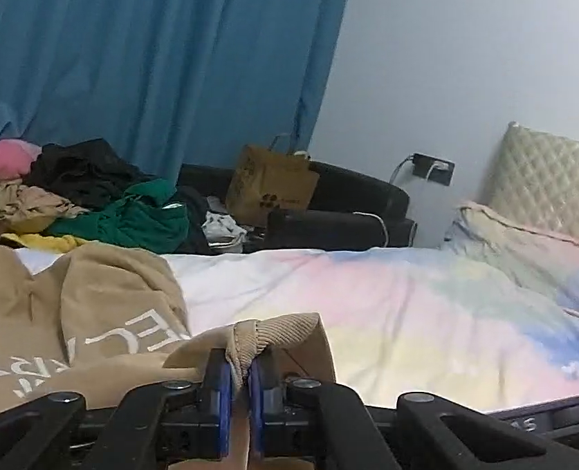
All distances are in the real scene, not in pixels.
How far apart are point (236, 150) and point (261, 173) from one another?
0.235m

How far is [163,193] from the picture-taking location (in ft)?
4.628

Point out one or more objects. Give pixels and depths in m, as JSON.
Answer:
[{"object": "pastel bedsheet", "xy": [409, 309], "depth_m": 0.771}, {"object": "pillow", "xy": [534, 254], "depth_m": 1.313}]

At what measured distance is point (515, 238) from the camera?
54.10 inches

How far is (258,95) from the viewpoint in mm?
2054

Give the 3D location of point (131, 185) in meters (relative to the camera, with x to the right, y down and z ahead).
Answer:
(-0.445, -0.141, 1.420)

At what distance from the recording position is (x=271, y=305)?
65.4cm

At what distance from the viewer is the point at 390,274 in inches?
35.61

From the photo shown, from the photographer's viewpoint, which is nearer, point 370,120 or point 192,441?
point 192,441

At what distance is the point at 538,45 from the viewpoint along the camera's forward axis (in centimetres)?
159.7

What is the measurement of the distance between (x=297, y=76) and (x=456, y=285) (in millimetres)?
1448

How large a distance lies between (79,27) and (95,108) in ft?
0.935

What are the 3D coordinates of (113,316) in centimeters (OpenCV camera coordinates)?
(-14.5, 6.8, 40.8)

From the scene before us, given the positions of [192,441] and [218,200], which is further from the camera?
[218,200]

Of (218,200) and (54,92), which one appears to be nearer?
(54,92)

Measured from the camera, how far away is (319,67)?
2.222 m

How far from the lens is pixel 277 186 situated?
1.893 metres

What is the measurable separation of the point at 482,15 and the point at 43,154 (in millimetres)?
1615
